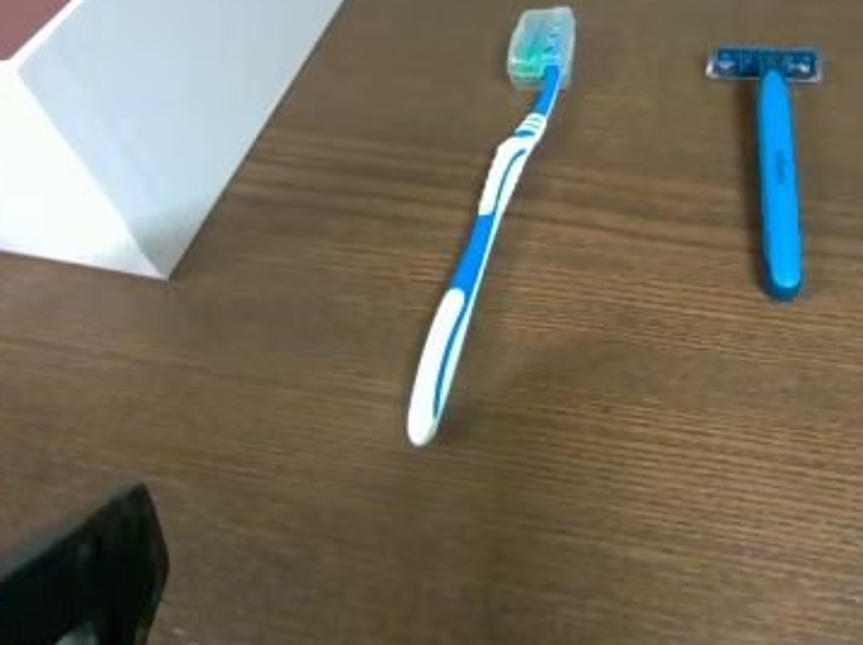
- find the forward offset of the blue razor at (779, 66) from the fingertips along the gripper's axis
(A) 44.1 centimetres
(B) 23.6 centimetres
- B
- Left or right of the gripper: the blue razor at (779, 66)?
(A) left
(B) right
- B
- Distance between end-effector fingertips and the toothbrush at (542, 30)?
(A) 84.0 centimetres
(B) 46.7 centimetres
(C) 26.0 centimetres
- C
